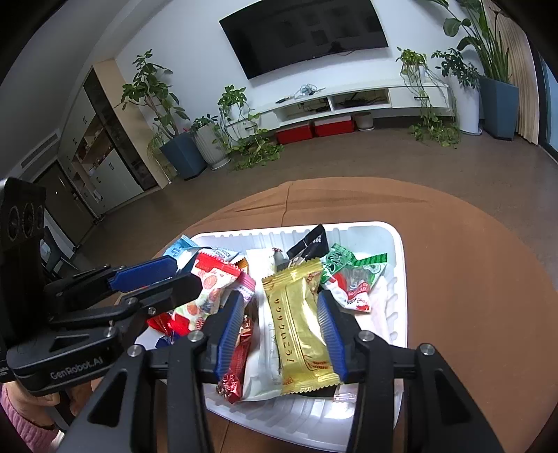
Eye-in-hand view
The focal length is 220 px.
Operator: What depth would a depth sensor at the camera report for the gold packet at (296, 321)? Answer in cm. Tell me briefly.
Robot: Estimated at 12 cm.
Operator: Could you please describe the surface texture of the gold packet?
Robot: Shiny and crinkled
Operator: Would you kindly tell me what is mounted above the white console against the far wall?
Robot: A large dark screen is mounted on the wall above the white console.
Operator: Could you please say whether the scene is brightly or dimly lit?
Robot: Brightly lit
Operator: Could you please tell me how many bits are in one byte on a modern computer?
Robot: Eight bits
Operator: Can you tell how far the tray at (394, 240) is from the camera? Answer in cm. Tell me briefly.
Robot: About 16 cm.
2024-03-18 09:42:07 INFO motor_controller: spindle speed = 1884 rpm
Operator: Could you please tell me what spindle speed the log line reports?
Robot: The log line reports a spindle speed of 1884 rpm.
